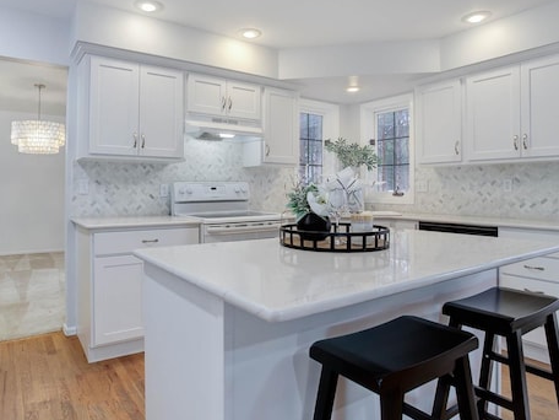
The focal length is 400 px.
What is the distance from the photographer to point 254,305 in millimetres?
913

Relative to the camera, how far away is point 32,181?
247 inches

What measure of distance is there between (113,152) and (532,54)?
10.4ft

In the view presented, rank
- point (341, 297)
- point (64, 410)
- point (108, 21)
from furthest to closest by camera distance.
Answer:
point (108, 21) → point (64, 410) → point (341, 297)

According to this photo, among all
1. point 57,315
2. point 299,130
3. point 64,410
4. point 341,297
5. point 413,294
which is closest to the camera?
point 341,297

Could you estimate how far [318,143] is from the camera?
4.66 metres

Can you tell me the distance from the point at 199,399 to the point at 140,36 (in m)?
2.60

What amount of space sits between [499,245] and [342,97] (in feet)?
9.72

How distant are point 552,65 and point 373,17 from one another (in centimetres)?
130

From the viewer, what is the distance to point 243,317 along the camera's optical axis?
115 cm

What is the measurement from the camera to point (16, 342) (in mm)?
2866

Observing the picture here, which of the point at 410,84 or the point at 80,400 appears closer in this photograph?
the point at 80,400

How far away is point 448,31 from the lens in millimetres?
3339

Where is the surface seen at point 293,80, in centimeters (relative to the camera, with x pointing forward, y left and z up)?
(369, -12, 121)

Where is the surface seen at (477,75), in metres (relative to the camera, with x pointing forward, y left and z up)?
(3.38, -1.62, 1.11)

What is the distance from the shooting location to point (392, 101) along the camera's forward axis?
4.43 meters

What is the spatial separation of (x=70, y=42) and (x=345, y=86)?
2.49m

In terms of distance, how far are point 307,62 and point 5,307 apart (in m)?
3.62

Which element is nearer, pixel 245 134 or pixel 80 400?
pixel 80 400

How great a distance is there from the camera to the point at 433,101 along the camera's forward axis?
3.71 metres

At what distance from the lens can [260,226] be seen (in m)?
3.30

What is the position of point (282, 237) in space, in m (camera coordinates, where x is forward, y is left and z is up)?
(1.82, -0.01, -0.12)
